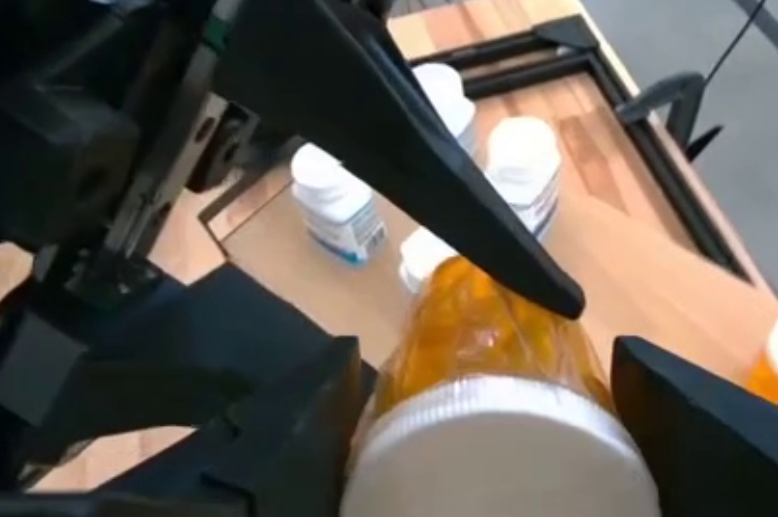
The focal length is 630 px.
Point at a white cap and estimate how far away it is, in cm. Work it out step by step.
Location: (500, 496)
Opposite edges: (348, 486), (653, 486)
Size in pixels = 653 - 348 = 305 px
Physical size ≈ 3.9 cm
Depth = focal length × physical size / size in pixels = 630 × 3.9 / 305 = 8.1 cm
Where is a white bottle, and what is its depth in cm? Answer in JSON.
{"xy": [333, 193], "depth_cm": 37.3}
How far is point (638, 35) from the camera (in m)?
2.003
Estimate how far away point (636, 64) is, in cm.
192.7
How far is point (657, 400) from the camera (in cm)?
8.8
